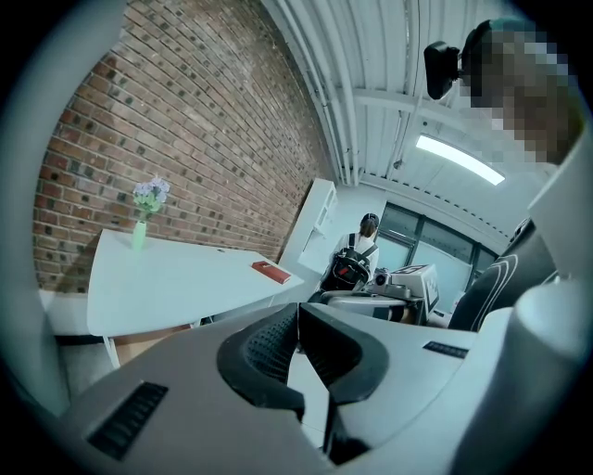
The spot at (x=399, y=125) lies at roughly 1.42 m from the camera.
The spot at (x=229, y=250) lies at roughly 1.13 m from the camera.
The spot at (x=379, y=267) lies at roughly 2.95 m from the camera.
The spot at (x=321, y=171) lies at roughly 2.28 m from the camera.
